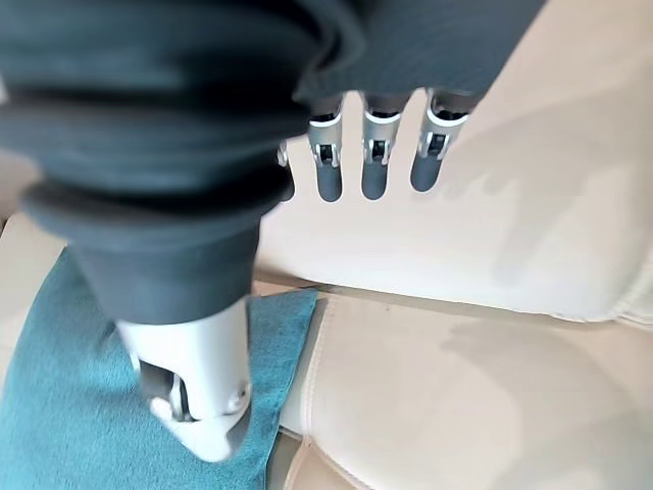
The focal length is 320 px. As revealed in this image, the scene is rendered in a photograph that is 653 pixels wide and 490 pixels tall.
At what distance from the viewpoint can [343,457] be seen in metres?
0.330

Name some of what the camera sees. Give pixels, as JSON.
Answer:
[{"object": "blue cushion", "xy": [62, 398]}]

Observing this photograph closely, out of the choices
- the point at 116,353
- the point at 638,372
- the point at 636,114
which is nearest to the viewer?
the point at 636,114

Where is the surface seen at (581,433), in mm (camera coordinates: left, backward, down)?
(-197, -234, 126)

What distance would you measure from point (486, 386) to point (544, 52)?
243 mm

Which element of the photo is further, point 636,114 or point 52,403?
point 52,403

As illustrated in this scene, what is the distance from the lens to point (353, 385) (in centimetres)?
34.4

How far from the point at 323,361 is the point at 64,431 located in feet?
0.921

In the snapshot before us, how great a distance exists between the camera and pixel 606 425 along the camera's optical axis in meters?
0.232

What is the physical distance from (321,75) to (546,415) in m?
0.296

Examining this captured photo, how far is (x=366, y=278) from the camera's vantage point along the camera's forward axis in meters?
0.329

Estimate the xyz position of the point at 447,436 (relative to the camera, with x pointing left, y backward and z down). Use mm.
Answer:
(-117, -279, 151)

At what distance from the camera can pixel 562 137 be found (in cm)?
20.1

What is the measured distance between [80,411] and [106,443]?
0.046 meters

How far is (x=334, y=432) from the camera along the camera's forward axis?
34.3 centimetres

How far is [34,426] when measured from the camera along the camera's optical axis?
0.347 m

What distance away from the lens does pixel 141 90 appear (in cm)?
4.2

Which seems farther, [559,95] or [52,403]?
[52,403]
